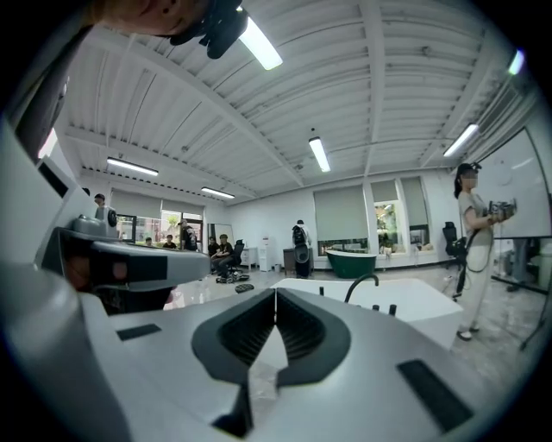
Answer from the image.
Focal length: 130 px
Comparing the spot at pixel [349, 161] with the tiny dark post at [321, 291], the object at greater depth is the spot at pixel [349, 161].
